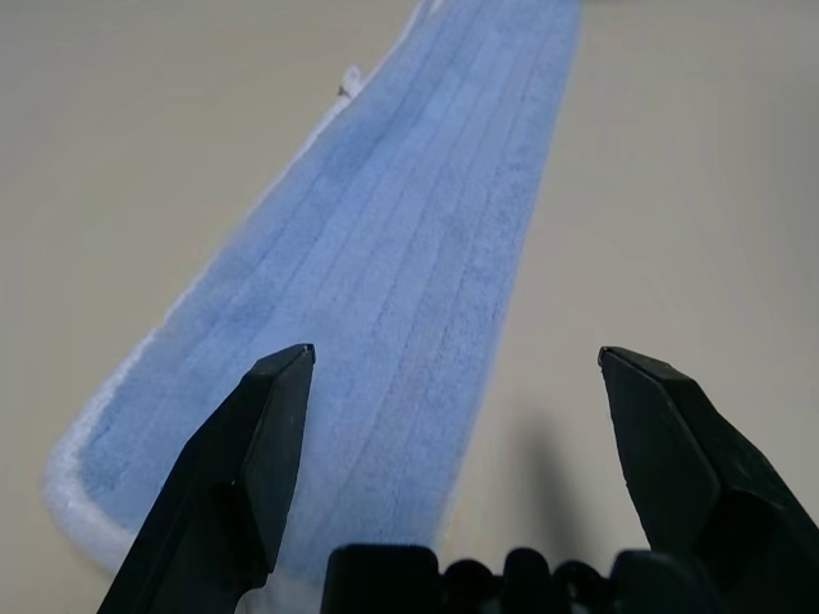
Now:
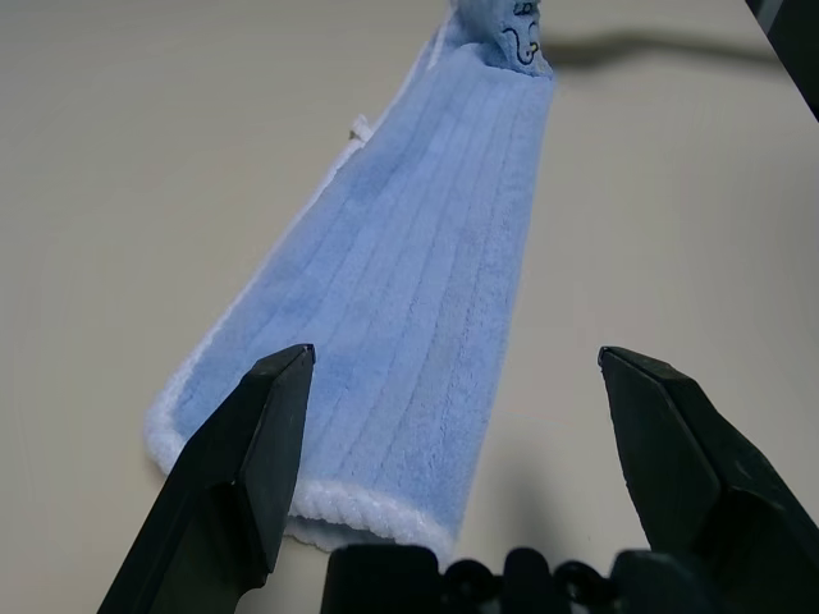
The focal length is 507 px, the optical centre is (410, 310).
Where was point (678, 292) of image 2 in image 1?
[707, 278]
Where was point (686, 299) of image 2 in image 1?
[715, 287]
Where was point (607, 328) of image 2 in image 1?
[622, 317]
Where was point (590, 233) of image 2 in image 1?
[613, 204]
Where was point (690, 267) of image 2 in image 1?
[723, 250]
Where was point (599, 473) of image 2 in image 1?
[597, 485]
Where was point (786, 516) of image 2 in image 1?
on the gripper
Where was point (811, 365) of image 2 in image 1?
out of view
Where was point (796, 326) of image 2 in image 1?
out of view
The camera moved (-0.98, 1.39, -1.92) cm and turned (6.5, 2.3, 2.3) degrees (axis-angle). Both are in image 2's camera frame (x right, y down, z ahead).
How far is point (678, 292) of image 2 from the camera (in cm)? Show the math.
In image 1: (707, 278)
Lens distortion: small
Corrected for the turn = (707, 278) rotated by (-6.5, -2.3, -2.3) degrees = (679, 324)
Shift in y = 324 − 292 = 32 px
Pixels from centre = 324 − 310 = 14 px
Depth = (focal length × move down − pixels from centre × move ahead) / shift = (507 × 1.39 − 14 × (-1.92)) / 32 = (704.73 − (-26.88)) / 32 = 731.61 / 32 = 22.9 cm
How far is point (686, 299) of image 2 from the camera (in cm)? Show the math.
In image 1: (715, 287)
Lens distortion: small
Corrected for the turn = (715, 287) rotated by (-6.5, -2.3, -2.3) degrees = (688, 333)
Shift in y = 333 − 299 = 34 px
Pixels from centre = 333 − 310 = 23 px
Depth = (focal length × move down − pixels from centre × move ahead) / shift = (507 × 1.39 − 23 × (-1.92)) / 34 = (704.73 − (-44.16)) / 34 = 748.89 / 34 = 22.0 cm
